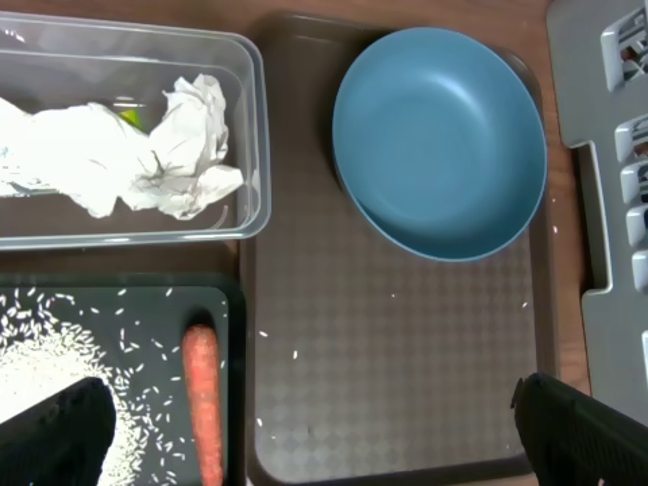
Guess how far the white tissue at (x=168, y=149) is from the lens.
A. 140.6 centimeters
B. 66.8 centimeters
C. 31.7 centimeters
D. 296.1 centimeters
C.

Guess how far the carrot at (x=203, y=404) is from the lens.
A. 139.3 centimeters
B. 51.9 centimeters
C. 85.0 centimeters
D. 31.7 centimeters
D.

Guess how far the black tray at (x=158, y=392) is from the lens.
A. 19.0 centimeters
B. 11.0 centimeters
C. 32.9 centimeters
C.

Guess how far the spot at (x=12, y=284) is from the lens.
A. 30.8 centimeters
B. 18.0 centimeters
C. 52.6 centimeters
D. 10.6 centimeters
A.

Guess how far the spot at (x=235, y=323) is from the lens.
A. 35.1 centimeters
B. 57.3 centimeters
A.

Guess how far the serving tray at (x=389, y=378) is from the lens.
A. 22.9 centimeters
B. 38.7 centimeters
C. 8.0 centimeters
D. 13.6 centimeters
B.

